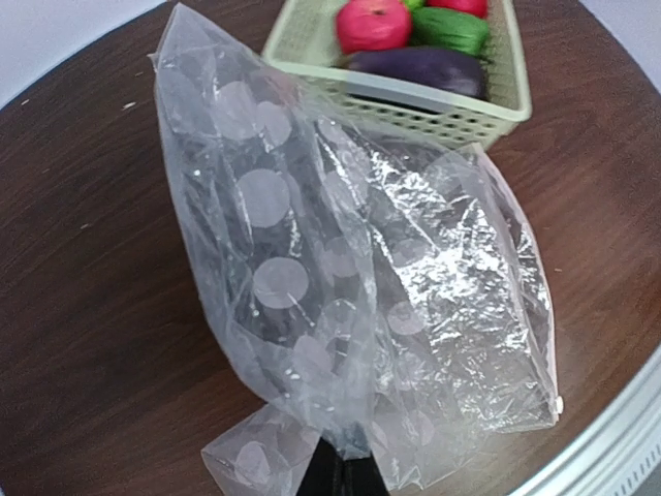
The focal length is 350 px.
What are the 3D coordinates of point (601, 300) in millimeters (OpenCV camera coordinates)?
(265, 42, 280)

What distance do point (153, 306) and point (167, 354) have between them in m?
0.04

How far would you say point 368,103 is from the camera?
25.9 centimetres

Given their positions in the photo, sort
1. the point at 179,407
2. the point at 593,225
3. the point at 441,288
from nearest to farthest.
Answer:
the point at 441,288 < the point at 179,407 < the point at 593,225

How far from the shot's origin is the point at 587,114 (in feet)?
1.10

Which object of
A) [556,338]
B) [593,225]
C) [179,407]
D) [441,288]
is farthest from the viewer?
[593,225]

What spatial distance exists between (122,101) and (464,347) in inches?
15.96

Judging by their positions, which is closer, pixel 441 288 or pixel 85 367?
pixel 441 288

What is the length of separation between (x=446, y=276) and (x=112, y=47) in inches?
19.06

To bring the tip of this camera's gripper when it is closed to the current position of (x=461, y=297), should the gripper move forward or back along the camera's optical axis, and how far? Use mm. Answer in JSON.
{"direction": "forward", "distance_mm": 86}

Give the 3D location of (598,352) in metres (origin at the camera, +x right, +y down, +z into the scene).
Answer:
(0.255, 0.093, 0.268)

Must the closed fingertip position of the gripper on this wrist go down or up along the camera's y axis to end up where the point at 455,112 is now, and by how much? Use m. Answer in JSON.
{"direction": "up", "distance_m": 0.165}

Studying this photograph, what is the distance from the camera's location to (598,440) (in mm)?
246

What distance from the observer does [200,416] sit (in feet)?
0.80

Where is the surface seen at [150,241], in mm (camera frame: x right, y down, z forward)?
(-167, -15, 276)

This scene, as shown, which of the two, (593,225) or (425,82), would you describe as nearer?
(425,82)

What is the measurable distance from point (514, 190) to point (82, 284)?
421 mm

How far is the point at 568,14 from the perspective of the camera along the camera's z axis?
1.275 feet

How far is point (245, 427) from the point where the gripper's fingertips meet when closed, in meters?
0.19

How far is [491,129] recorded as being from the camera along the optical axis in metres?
0.25

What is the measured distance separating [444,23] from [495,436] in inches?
14.82

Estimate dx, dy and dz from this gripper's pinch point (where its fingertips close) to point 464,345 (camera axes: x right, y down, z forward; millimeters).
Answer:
(66, -6, 82)

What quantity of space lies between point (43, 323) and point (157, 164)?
19.8 centimetres

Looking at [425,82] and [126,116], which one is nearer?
[425,82]

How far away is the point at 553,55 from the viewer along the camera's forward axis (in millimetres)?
356

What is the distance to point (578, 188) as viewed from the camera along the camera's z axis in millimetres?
307

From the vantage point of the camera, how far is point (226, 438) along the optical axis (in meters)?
0.24
